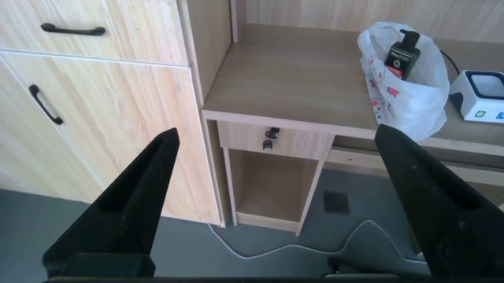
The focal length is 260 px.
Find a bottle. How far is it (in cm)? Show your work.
Pixel: (403, 55)
Opposite edges: (392, 46), (415, 59)
Size in the image = √((415 - 392)² + (59 - 46)²) = 26 px
Actual size ≈ 5.5 cm
Distance from the camera = focal length × actual size / size in the image = 260 × 5.5 / 26 = 55.0 cm
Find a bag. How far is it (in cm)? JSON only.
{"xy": [408, 102], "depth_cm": 43.8}
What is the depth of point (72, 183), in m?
0.908
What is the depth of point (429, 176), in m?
0.092
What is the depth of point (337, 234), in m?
0.987
